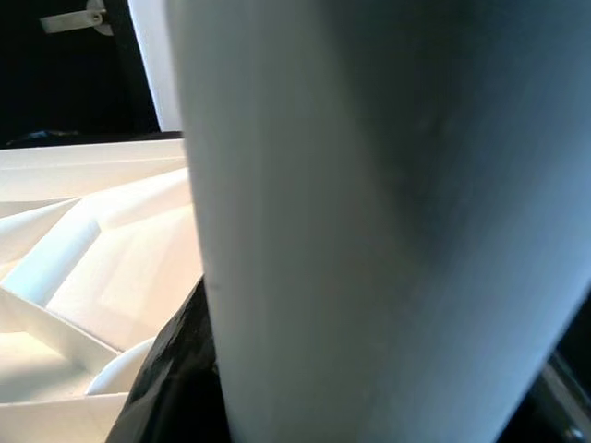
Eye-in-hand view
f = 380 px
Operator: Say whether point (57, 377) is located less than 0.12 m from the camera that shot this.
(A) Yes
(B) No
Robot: (B)
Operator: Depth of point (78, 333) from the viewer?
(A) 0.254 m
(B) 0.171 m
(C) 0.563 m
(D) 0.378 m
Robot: (B)
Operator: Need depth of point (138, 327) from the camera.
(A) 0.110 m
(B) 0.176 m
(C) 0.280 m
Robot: (B)
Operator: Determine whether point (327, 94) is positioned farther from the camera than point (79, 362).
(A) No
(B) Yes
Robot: (A)
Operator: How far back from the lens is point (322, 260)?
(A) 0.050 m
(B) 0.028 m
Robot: (A)
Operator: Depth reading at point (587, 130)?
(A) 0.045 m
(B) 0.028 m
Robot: (A)
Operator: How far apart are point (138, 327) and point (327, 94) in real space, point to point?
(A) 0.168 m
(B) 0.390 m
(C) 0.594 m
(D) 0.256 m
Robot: (A)
